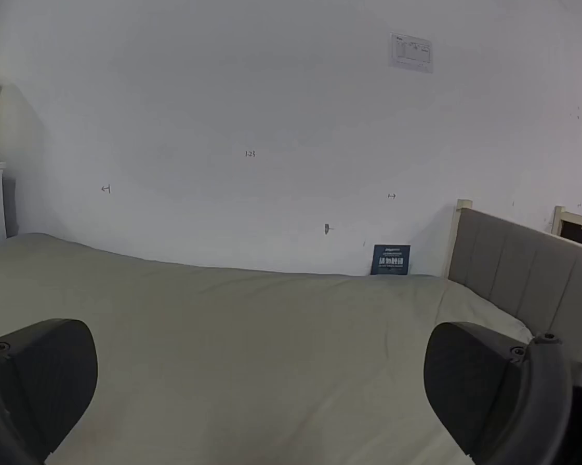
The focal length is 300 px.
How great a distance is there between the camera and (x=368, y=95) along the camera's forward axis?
109.7 cm

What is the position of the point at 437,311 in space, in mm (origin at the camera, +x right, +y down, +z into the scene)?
(481, 274, 892)

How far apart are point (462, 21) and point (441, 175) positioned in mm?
773

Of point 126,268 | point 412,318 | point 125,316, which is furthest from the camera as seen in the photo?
point 126,268

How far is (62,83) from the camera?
3.194 feet

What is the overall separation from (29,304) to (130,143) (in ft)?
2.518

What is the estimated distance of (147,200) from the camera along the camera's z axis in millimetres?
1146

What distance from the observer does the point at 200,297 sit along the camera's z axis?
900 mm

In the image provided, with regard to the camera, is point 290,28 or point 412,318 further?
point 290,28

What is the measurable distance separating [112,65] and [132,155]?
0.428 metres

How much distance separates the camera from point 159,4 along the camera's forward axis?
36.29 inches

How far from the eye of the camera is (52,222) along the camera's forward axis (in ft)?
3.753

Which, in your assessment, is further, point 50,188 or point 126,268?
point 50,188

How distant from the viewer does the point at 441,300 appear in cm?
96.5

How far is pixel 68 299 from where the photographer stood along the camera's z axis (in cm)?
69.8

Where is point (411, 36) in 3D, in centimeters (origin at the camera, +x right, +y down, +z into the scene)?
(55.6, -83.0, 103.6)

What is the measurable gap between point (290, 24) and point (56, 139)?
3.944 ft

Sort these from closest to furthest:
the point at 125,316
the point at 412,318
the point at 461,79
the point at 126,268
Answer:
the point at 125,316 < the point at 412,318 < the point at 126,268 < the point at 461,79

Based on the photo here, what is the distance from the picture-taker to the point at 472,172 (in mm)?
1211

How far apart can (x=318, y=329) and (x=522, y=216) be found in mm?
1314

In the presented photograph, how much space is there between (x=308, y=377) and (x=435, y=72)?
1.266m

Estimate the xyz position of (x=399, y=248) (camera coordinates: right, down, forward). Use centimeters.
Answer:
(48.0, 8.1, 126.8)

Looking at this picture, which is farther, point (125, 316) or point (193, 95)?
point (193, 95)
